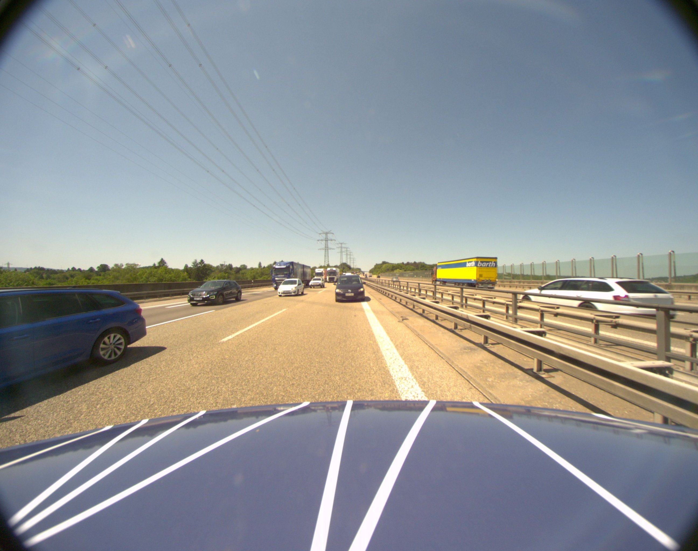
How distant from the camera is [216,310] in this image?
13.0 metres

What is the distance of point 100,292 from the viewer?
16.3 metres

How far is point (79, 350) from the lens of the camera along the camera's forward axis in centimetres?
403

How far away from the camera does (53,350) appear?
367 cm

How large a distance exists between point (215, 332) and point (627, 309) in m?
12.1

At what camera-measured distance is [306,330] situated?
299 inches

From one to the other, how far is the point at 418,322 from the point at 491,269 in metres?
23.5

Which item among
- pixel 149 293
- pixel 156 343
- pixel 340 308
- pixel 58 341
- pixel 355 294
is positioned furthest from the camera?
pixel 149 293

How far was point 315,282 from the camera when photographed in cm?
3456

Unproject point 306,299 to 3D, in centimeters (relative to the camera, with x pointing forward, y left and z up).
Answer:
(1775, 318, -156)

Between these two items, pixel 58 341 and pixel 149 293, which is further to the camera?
pixel 149 293

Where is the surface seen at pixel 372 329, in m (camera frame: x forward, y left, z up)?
(7.50, -0.67, -1.56)

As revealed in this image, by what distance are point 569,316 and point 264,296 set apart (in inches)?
811

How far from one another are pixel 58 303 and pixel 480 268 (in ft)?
105

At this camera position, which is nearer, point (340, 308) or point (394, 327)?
point (394, 327)

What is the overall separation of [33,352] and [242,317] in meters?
7.01

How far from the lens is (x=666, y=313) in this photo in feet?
19.3

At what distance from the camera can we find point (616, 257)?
875 inches

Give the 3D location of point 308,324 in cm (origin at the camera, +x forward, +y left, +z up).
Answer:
(870, 149, -162)

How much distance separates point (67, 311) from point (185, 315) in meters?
8.30

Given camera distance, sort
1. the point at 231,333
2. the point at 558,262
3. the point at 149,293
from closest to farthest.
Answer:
the point at 231,333 → the point at 149,293 → the point at 558,262

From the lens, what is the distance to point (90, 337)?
165 inches

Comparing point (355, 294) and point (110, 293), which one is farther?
point (110, 293)
